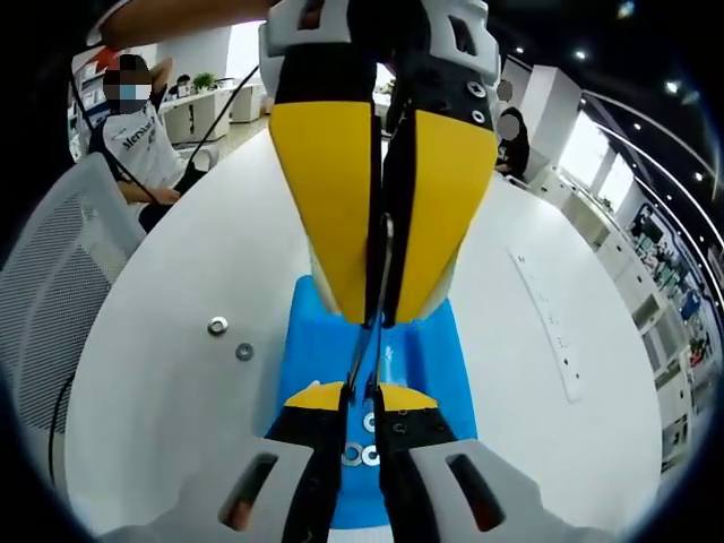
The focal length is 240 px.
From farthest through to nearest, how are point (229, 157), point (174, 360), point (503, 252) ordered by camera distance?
point (229, 157) > point (503, 252) > point (174, 360)

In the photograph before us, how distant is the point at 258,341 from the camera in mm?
184

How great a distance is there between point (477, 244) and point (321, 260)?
0.372 m

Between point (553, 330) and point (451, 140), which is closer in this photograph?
point (451, 140)

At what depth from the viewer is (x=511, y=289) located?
0.305m

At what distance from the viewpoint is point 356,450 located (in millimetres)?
139

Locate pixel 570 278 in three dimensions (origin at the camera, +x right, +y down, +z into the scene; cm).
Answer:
(44.9, 0.6, 38.1)

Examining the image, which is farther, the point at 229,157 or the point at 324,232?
the point at 229,157

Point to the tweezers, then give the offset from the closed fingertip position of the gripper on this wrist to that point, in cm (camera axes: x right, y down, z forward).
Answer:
(388, 248), offset (0.1, -6.8, -7.6)

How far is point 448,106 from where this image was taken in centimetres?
4.1

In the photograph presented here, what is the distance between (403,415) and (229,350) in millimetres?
161

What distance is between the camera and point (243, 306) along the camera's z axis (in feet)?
0.666

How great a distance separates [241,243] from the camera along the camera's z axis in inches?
10.03

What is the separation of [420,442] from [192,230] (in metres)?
0.331

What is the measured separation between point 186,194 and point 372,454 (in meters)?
0.440

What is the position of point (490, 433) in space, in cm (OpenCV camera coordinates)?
(11.5, 14.5, 16.2)

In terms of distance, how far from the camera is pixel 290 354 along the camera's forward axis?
137mm

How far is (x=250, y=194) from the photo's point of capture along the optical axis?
0.327 meters
